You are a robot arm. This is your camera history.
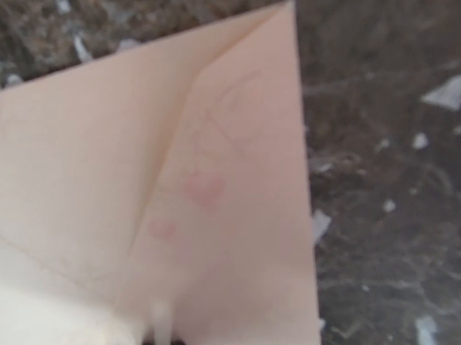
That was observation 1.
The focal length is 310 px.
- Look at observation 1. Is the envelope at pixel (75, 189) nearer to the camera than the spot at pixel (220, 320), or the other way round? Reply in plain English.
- The envelope at pixel (75, 189).
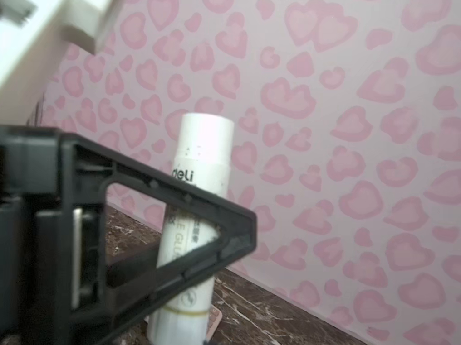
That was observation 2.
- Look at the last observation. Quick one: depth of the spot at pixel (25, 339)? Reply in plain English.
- 7.6 cm or so.
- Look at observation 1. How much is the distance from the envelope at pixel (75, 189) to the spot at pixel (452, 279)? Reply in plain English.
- It comes to 9.3 cm.
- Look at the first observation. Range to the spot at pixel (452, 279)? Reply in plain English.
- The spot at pixel (452, 279) sits about 8.9 cm away.
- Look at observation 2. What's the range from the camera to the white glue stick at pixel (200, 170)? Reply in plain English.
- Roughly 12.2 cm.
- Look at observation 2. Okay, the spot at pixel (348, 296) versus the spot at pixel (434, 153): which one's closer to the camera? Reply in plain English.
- That would be the spot at pixel (434, 153).
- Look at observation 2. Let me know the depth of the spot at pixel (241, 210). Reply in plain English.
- It's 12.3 cm away.
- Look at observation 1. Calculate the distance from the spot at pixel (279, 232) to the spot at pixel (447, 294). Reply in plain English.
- Approximately 4.6 cm.
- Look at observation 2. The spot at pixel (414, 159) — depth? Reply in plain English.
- 62.5 cm.
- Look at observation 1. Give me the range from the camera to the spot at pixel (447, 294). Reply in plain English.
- It's roughly 9.2 cm from the lens.
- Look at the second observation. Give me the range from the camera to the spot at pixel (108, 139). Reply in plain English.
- Looks like 72.7 cm.
